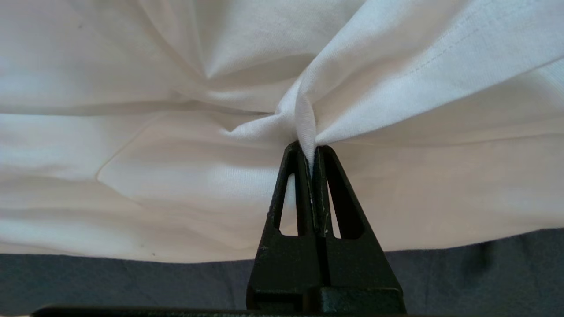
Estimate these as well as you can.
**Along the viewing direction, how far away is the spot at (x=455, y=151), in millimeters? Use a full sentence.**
From the viewpoint of this photo, the spot at (x=455, y=151) is 133 millimeters away.

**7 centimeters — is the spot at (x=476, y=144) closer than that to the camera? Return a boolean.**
False

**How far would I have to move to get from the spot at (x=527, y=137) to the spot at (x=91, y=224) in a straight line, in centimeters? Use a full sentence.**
From the spot at (x=527, y=137) to the spot at (x=91, y=224) it is 23.6 centimeters.

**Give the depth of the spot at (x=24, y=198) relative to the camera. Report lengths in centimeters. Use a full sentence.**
The spot at (x=24, y=198) appears at a camera distance of 16.0 centimeters.

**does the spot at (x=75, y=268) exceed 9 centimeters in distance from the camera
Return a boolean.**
True

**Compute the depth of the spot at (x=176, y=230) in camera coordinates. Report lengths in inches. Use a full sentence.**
From the viewpoint of this photo, the spot at (x=176, y=230) is 6.4 inches away.

